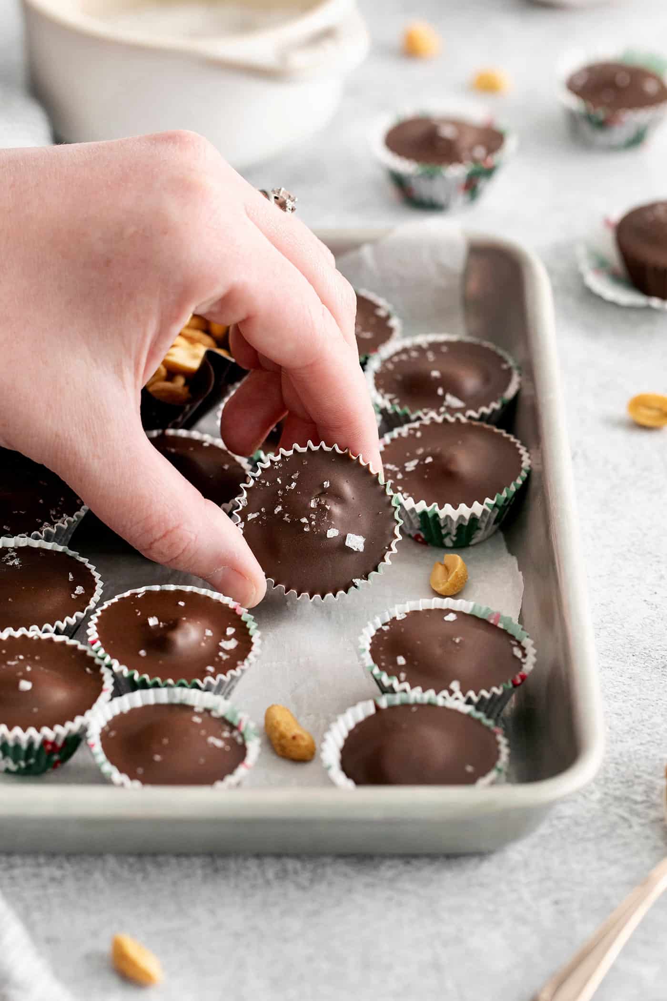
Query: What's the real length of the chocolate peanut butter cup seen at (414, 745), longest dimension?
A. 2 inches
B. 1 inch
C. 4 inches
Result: A
